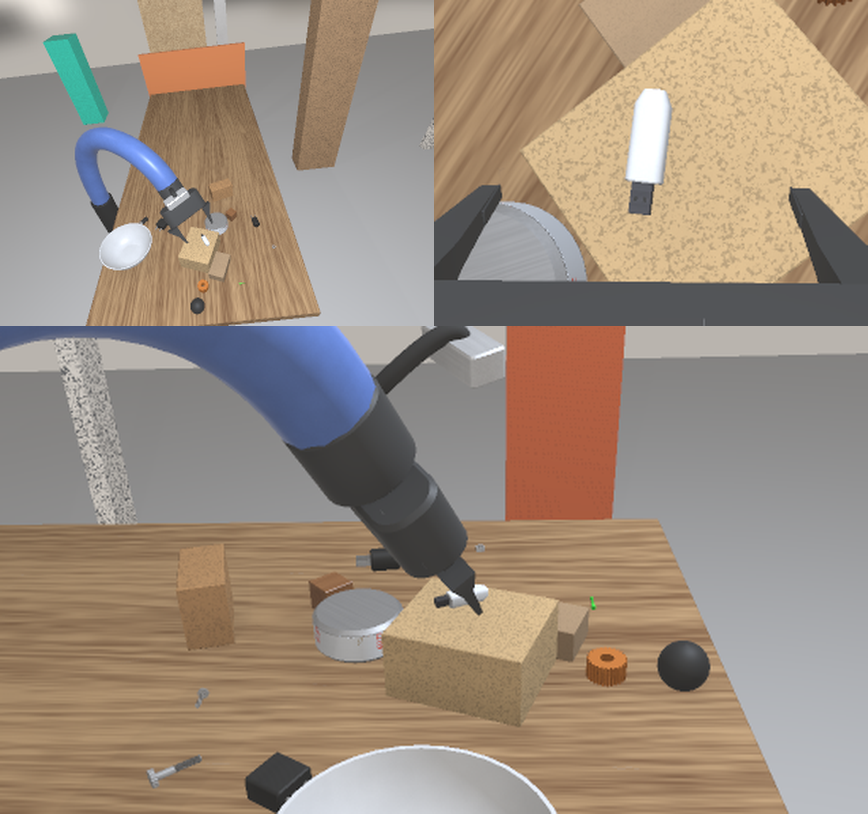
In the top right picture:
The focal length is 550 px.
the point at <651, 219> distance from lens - 21.9 centimeters
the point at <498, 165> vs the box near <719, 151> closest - the box near <719, 151>
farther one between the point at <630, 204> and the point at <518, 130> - the point at <518, 130>
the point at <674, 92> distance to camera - 22.1 centimeters
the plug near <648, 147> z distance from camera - 20.8 centimeters
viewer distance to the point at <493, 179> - 30.2 centimeters
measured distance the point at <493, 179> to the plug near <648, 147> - 12.7 centimeters
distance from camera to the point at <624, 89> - 22.5 centimeters
